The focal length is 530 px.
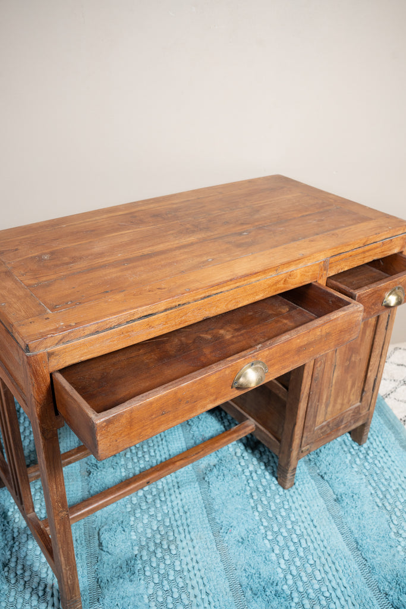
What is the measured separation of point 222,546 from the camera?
142 centimetres

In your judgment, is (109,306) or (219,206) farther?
(219,206)

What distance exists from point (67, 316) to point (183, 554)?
0.78m

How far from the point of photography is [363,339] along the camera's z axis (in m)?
1.52

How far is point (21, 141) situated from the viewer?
153 centimetres

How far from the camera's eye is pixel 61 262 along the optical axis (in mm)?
1168

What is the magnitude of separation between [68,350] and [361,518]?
1.04m

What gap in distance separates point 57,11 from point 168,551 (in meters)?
1.47

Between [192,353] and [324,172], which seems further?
[324,172]

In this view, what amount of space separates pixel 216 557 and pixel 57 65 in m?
1.40

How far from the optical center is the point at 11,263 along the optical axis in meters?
1.16

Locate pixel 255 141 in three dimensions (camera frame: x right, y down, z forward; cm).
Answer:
(18, -57, 186)

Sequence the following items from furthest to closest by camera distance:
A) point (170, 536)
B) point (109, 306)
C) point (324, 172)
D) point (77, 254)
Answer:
point (324, 172) > point (170, 536) > point (77, 254) > point (109, 306)

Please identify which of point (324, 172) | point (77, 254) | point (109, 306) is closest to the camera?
point (109, 306)

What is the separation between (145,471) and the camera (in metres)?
1.46

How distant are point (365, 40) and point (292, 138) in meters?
0.40

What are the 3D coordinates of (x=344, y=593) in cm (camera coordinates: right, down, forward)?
(35, 71, 131)

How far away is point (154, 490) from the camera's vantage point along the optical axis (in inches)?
62.2

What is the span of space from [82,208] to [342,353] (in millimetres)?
926

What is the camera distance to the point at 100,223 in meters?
1.37

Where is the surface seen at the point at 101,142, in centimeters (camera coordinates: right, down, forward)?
(-31, -50, 164)

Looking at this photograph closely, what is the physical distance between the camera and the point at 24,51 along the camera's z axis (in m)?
1.43

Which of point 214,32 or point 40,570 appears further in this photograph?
point 214,32
